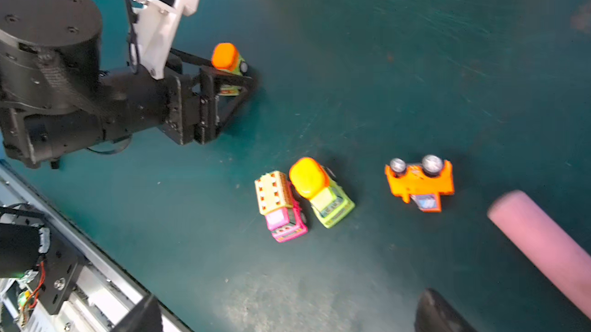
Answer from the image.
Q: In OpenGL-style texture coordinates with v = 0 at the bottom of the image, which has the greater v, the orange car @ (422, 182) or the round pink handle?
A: the orange car
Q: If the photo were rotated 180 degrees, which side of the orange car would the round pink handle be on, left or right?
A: left
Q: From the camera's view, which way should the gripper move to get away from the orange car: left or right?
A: left
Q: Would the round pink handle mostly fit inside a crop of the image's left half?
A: no
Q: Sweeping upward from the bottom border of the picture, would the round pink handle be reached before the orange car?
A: yes
